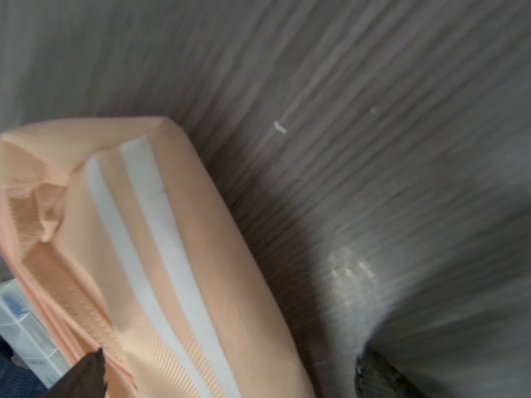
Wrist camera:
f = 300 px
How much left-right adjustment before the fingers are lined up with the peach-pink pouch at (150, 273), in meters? 0.021 metres left
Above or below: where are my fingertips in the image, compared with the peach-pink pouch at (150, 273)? Below
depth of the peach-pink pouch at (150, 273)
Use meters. About 0.076 metres
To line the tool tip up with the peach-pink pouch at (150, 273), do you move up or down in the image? Up
